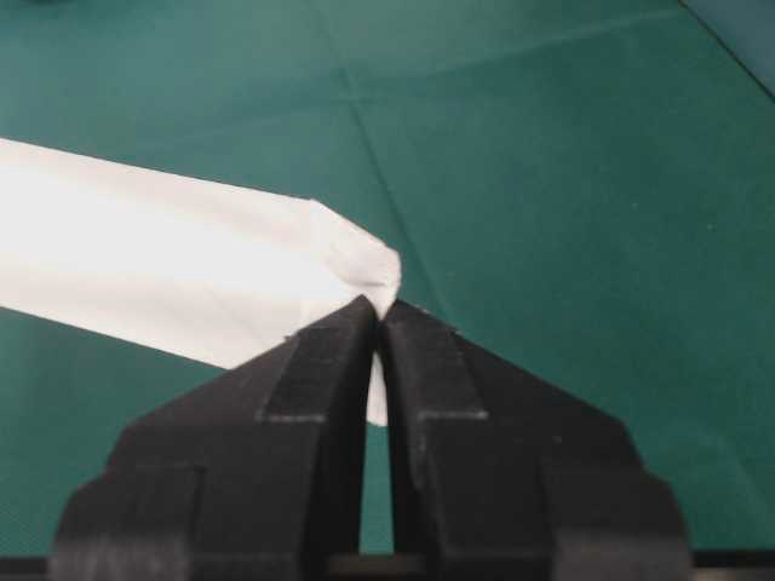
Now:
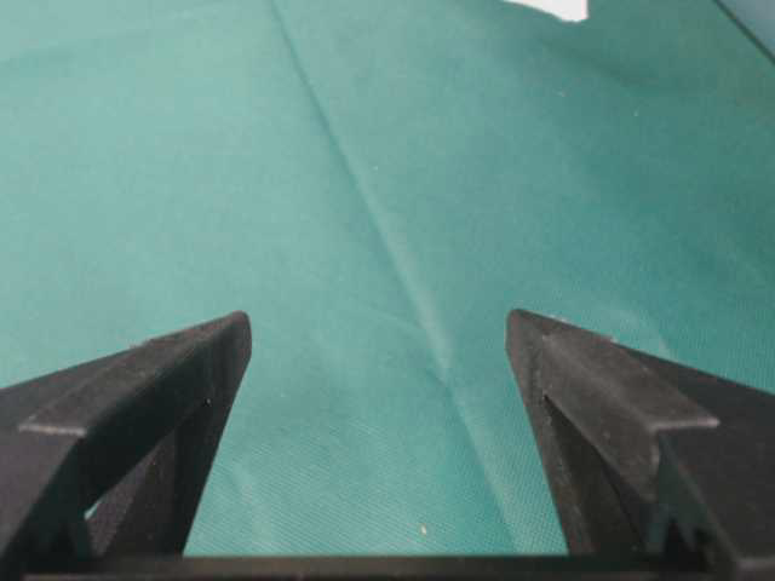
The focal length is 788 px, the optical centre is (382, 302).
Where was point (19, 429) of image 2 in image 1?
on the gripper
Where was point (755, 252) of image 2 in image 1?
out of view
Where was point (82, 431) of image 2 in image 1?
on the gripper
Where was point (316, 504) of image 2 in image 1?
out of view
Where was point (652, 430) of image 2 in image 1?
on the gripper
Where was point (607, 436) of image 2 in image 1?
on the gripper
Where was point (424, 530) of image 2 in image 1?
out of view
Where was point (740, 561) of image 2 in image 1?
on the gripper
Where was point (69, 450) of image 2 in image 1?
on the gripper
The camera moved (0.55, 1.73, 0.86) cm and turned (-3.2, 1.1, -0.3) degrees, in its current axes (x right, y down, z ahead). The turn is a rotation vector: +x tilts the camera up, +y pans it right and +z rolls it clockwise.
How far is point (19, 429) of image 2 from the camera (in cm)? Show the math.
Match in image 1: it moves with the camera, so can't triangulate
Depth by eye ≈ 8.6 cm
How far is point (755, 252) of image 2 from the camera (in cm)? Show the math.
Match in image 1: out of view, so can't triangulate
Depth by eye ≈ 30.5 cm
